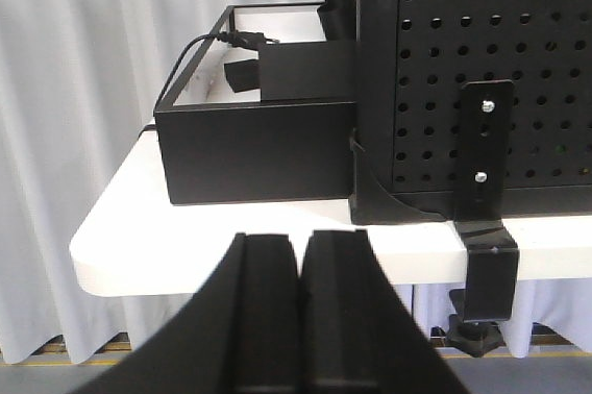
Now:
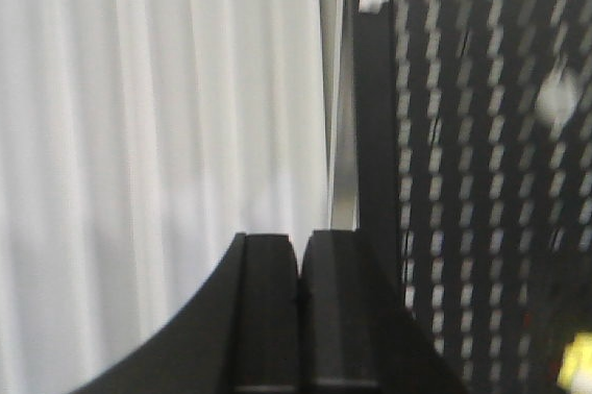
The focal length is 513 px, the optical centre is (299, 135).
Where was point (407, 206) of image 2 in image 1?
out of view
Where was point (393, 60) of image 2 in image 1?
out of view
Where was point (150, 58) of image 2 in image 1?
out of view
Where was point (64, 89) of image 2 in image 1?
out of view
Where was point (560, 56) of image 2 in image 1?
out of view
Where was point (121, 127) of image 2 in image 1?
out of view
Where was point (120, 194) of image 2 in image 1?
out of view
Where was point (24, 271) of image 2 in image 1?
[13, 41]
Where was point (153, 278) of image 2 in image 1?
[146, 49]
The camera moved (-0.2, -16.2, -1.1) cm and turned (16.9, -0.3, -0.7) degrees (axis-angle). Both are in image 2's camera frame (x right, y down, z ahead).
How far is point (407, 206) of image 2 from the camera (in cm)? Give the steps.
Same point in image 1: out of view, so can't triangulate
Depth by eye: about 28.7 cm
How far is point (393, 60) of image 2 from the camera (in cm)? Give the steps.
Same point in image 1: out of view, so can't triangulate
Depth by eye: about 27.9 cm
